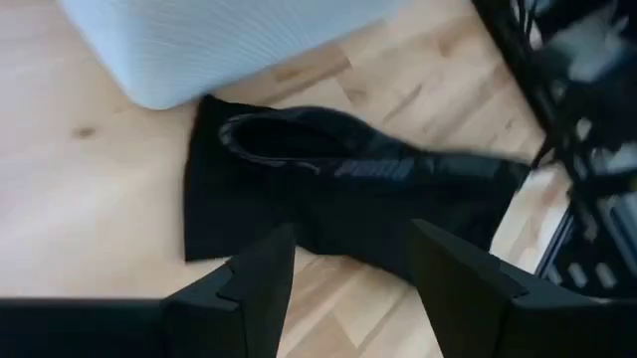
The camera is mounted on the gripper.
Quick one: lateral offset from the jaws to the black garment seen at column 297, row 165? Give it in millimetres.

32 millimetres to the left

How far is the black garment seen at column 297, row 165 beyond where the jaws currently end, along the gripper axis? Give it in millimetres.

around 178 millimetres

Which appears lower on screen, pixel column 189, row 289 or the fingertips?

pixel column 189, row 289

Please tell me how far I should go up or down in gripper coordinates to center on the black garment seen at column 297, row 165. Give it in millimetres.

28 millimetres down

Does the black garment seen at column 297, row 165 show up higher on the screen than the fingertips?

yes

